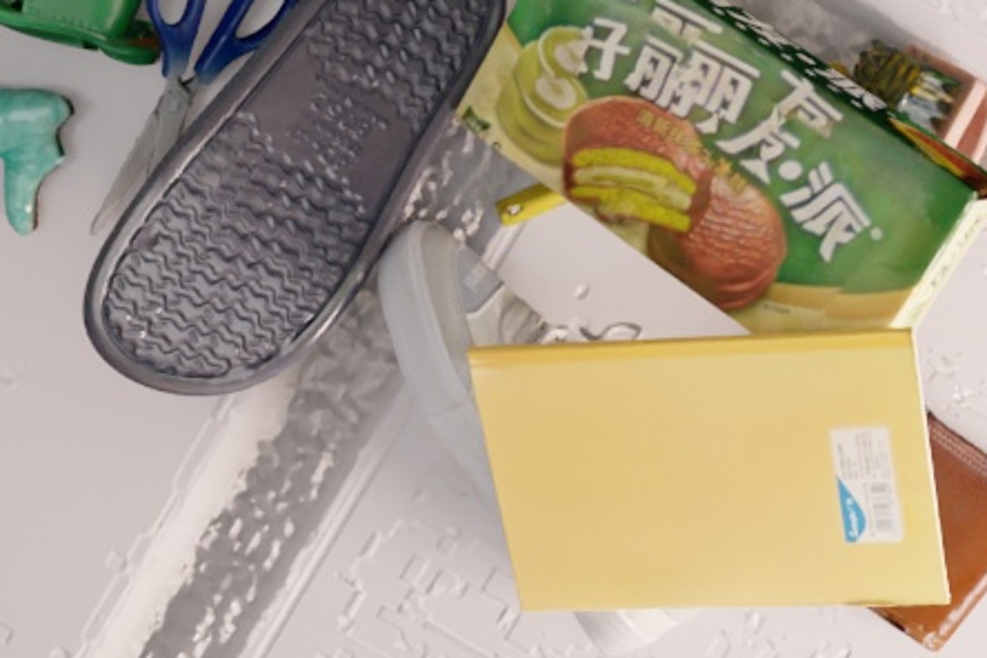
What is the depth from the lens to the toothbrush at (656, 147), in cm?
102.1
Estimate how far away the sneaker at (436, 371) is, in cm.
99.2
